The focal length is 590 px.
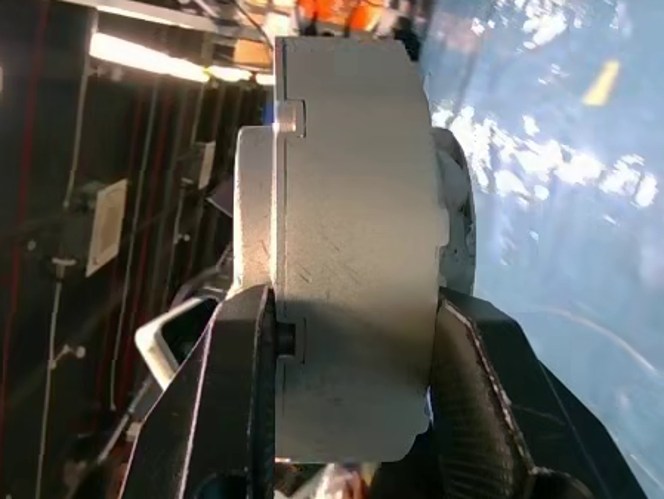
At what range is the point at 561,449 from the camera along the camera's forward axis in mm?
65

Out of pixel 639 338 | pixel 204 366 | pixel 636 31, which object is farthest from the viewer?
pixel 636 31

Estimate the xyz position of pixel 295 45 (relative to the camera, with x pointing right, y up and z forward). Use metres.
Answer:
(-0.007, 0.040, 0.114)

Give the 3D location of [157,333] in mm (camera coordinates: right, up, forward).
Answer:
(-75, -36, 247)

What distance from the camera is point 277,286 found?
3.56 inches

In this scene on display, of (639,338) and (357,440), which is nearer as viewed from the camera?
(357,440)

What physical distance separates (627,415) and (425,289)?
197mm

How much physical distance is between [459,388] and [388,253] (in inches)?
0.86

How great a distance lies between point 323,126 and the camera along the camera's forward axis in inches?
3.85

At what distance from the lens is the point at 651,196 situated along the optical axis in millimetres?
271

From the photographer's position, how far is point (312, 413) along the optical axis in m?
0.097

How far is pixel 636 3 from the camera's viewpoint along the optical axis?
327 millimetres

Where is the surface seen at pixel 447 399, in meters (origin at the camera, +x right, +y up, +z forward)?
(0.016, -0.021, 0.086)

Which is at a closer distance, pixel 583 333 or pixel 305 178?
pixel 305 178

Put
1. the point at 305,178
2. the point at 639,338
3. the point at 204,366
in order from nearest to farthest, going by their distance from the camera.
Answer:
1. the point at 204,366
2. the point at 305,178
3. the point at 639,338

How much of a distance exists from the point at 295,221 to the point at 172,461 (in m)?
0.041

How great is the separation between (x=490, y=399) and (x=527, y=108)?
40.8 cm

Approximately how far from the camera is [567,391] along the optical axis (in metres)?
0.072

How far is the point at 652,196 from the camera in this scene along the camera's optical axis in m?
0.270

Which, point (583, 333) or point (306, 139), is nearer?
point (306, 139)

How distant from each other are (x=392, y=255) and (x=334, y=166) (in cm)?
1.7

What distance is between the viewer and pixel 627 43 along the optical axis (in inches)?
12.85

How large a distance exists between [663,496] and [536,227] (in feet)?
0.615
